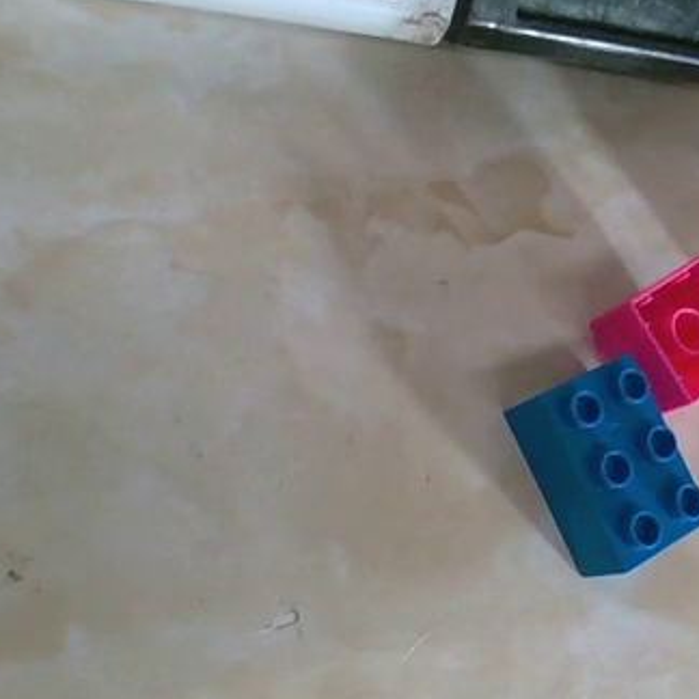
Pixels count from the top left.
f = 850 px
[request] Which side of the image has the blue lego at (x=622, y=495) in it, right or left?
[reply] right
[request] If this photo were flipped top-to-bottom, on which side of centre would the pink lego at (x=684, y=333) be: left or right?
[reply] right
